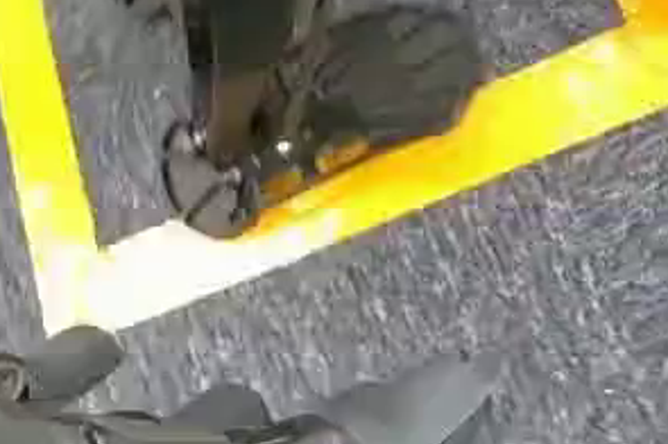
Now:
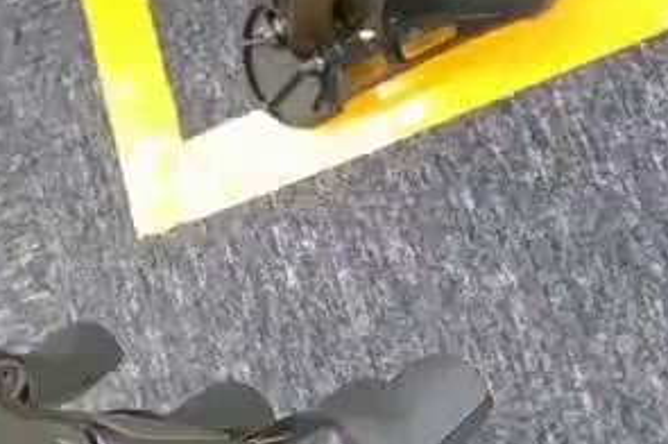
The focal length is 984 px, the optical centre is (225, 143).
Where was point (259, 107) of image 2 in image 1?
[175, 217]
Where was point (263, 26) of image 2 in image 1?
[183, 138]
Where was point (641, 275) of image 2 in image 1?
[547, 382]
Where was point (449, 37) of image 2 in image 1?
[362, 151]
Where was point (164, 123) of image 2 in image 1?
[79, 232]
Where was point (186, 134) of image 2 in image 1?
[102, 243]
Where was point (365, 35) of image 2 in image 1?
[282, 147]
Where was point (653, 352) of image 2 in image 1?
out of view
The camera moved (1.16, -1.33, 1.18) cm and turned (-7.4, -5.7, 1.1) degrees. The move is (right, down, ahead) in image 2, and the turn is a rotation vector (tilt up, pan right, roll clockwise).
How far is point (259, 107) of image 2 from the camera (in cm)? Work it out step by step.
Same point in image 1: (175, 217)
Lens distortion: small
Without the rotation = (175, 217) rotated by (7.4, 5.7, -1.1) degrees = (273, 90)
Disparity in y = 90 - 107 = -17 px
Pixels from centre = 90 - 143 = -53 px
Depth = (focal length × move down - pixels from centre × move ahead) / disparity = (984 × (-1.33) - (-53) × 1.18) / (-17) = (-1308.72 - (-62.54)) / (-17) = -1246.18 / (-17) = 73.3 cm
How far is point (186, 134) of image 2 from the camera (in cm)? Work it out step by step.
Same point in image 1: (102, 243)
Lens distortion: small
Without the rotation = (102, 243) rotated by (7.4, 5.7, -1.1) degrees = (202, 117)
Disparity in y = 117 - 134 = -17 px
Pixels from centre = 117 - 143 = -26 px
Depth = (focal length × move down - pixels from centre × move ahead) / disparity = (984 × (-1.33) - (-26) × 1.18) / (-17) = (-1308.72 - (-30.68)) / (-17) = -1278.04 / (-17) = 75.2 cm
